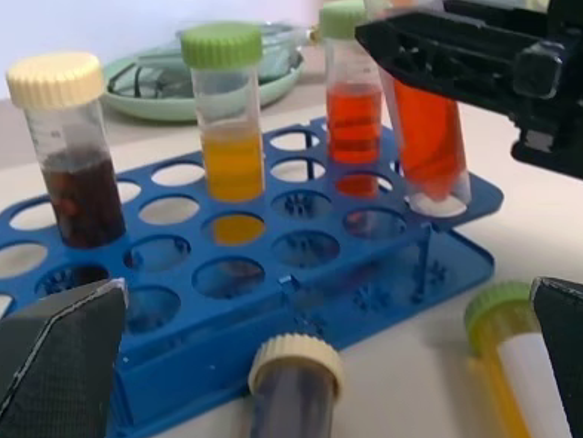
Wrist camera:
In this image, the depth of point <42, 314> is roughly eight centimetres.
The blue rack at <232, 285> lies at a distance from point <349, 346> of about six centimetres.
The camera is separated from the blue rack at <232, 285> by twenty-three centimetres.
